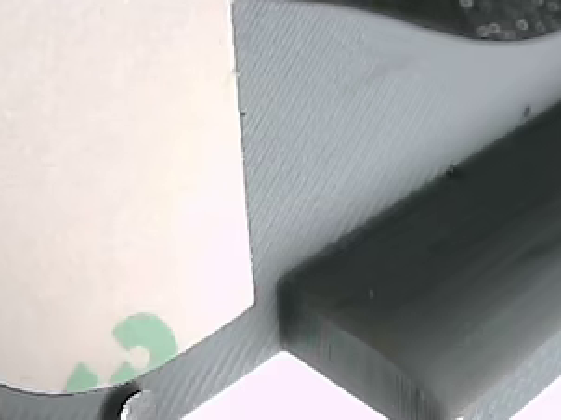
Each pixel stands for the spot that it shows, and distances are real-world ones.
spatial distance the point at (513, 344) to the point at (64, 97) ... 4.7 centimeters
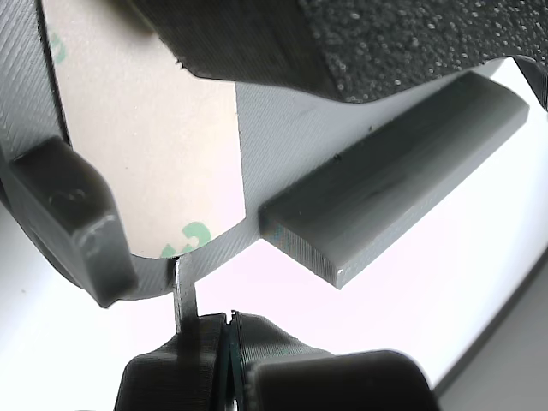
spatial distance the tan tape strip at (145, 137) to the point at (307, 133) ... 4.1 centimeters
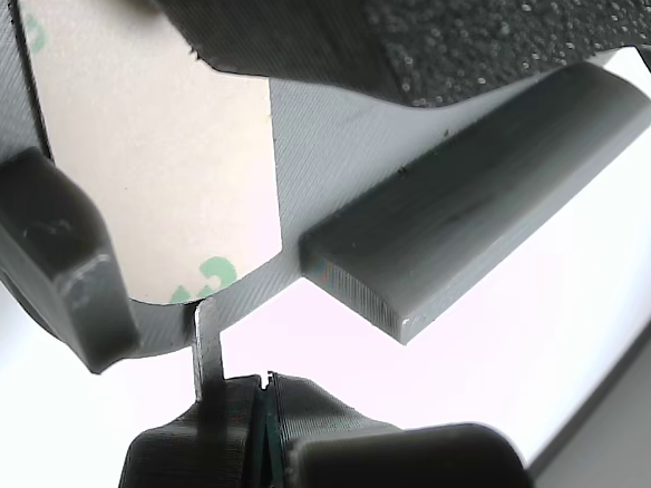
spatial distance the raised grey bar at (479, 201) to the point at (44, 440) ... 12.2 centimeters
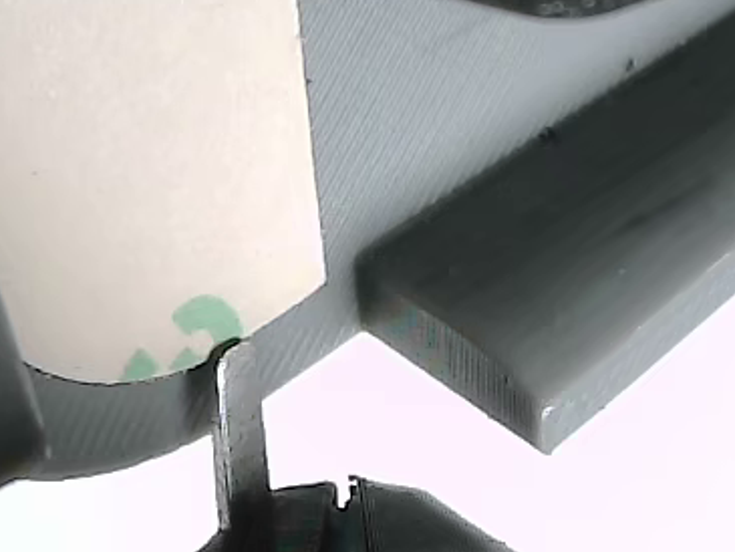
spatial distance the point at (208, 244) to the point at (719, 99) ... 5.7 centimeters
